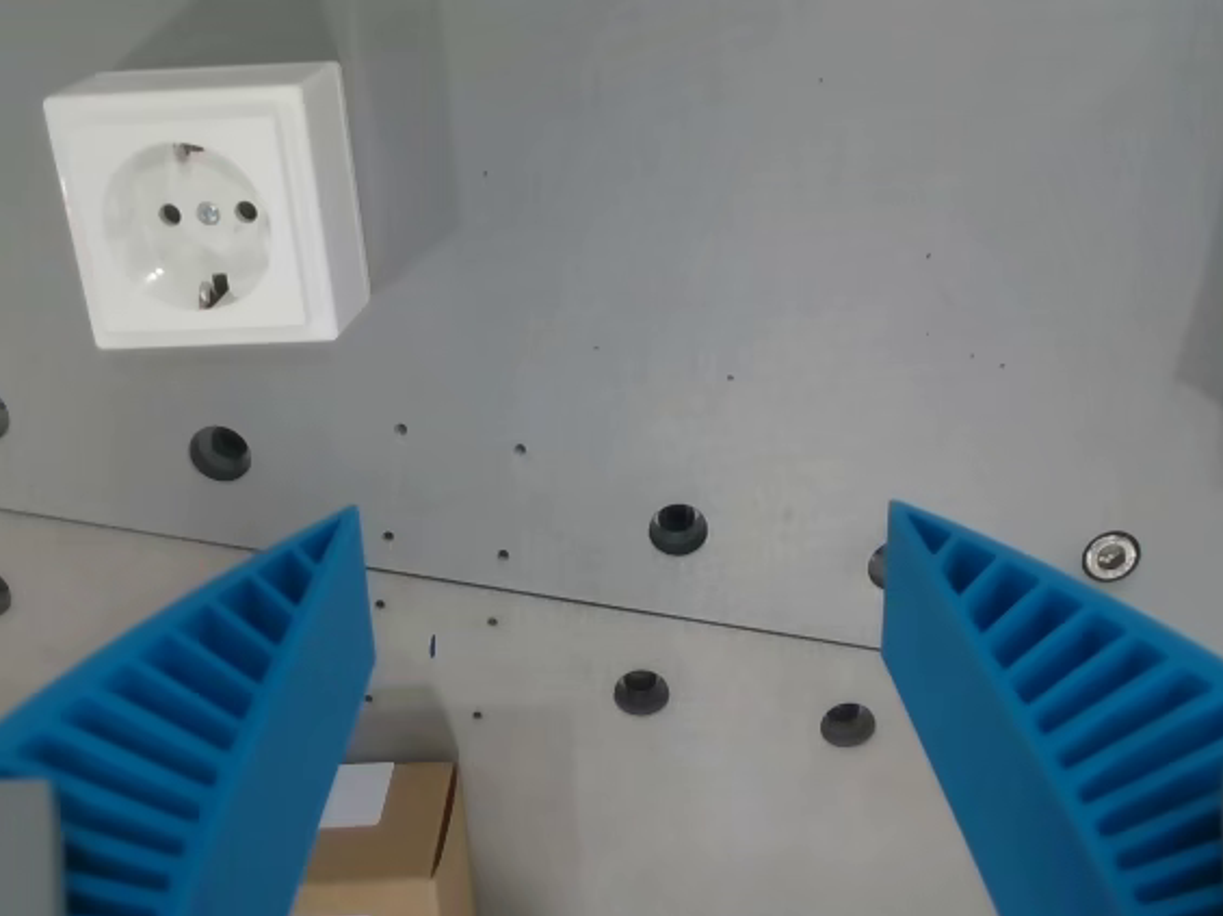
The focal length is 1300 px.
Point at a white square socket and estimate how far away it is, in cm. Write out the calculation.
Pixel: (208, 178)
Endpoints: (70, 218), (357, 194)
Apparent span = sqrt((357 - 70)^2 + (218 - 194)^2) = 288 px
True span ≈ 7.1 cm
Distance from the camera = focal length * true span / apparent span = 1300 * 7.1 / 288 = 32.0 cm
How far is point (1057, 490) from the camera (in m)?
0.400
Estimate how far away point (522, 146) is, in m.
0.355
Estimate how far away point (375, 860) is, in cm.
39.5
